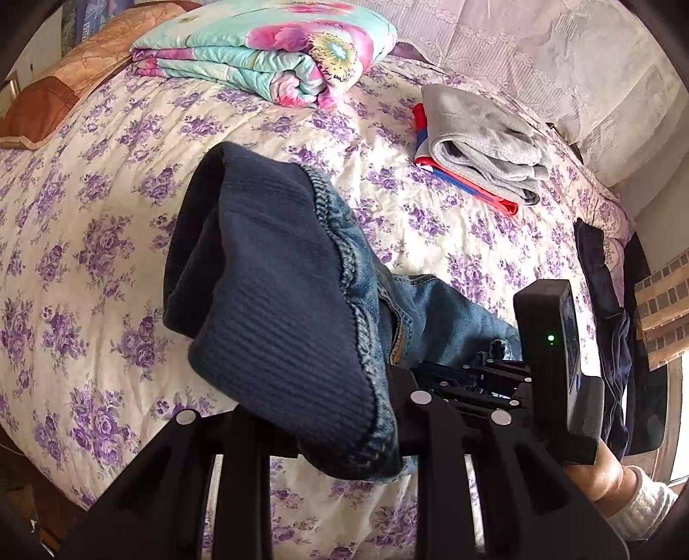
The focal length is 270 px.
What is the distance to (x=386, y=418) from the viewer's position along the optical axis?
0.222ft

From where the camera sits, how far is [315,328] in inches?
2.84

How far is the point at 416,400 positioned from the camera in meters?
0.08

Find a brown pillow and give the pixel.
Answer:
(52, 99)

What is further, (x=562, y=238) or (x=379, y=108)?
(x=562, y=238)

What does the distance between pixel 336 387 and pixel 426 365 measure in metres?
0.18

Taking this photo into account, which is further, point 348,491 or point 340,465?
point 348,491

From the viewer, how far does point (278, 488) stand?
159mm

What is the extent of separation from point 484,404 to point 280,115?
39.2 centimetres

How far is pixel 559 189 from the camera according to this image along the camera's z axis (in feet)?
1.62

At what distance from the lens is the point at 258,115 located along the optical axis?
0.966ft

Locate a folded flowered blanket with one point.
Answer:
(266, 52)

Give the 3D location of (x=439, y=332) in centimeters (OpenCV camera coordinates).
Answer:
(9.6, 4.9, 24.6)

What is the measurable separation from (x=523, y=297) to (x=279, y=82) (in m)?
0.39

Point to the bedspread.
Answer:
[85, 241]

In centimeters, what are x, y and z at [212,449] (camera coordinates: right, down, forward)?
(-4.2, 5.3, 6.5)

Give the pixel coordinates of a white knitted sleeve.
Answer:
(647, 503)

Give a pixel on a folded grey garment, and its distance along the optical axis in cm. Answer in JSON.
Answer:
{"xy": [482, 138], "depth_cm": 29.1}

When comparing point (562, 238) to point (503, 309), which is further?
point (562, 238)

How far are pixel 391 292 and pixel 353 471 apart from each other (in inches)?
6.44

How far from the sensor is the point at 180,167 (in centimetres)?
23.1

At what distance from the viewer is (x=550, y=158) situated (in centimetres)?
31.2
